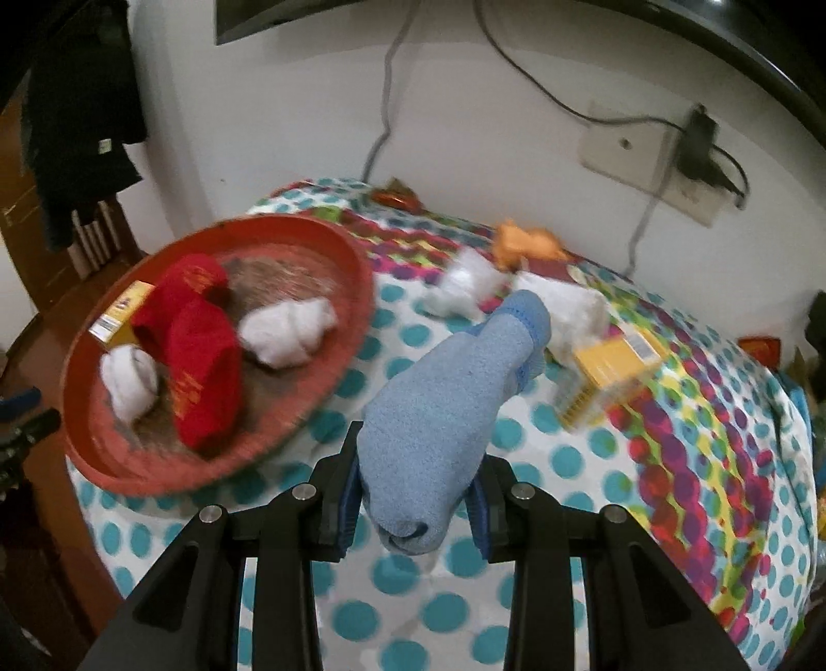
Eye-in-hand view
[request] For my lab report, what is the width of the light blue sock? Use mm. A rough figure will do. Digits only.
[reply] 35
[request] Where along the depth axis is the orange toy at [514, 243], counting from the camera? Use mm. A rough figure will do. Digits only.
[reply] 286
